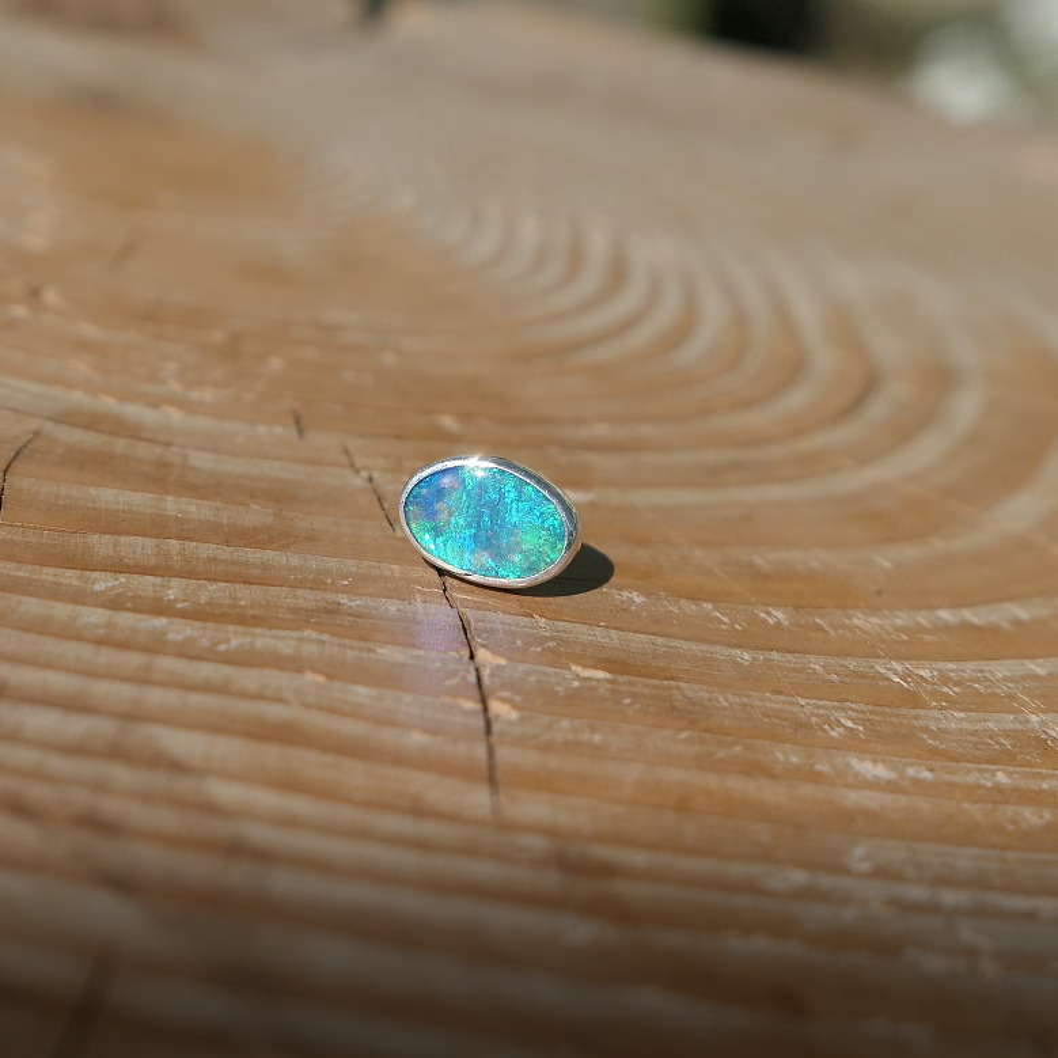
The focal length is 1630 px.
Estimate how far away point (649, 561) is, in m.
0.10
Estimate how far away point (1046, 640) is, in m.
0.10
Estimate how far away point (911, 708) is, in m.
0.09
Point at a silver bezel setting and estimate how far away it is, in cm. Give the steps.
Position in the image: (526, 477)
Endpoints: (404, 489), (579, 542)
Apparent size = sqrt((579 - 404)^2 + (542 - 489)^2) = 183 px
Actual size ≈ 1.1 cm
Distance from the camera = focal length * actual size / apparent size = 1630 * 1.1 / 183 = 9.8 cm
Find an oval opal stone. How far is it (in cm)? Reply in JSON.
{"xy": [485, 522], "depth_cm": 9.4}
